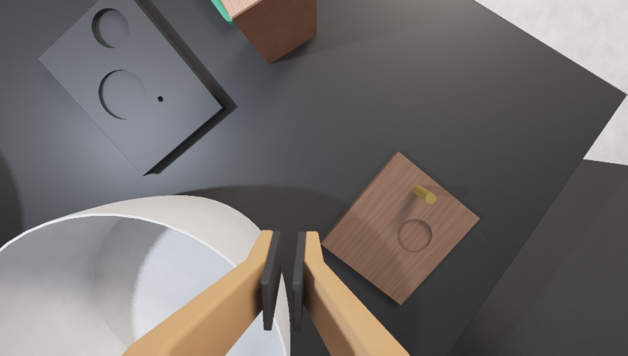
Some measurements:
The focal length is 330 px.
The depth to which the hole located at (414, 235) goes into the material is 0.005 meters.
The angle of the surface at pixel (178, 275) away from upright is 90 deg.
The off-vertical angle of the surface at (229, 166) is 90 deg.
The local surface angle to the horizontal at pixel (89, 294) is 77 deg.
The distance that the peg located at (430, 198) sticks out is 0.040 meters.
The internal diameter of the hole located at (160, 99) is 0.005 meters.
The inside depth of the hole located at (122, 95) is 0.004 meters.
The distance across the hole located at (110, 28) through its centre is 0.035 meters.
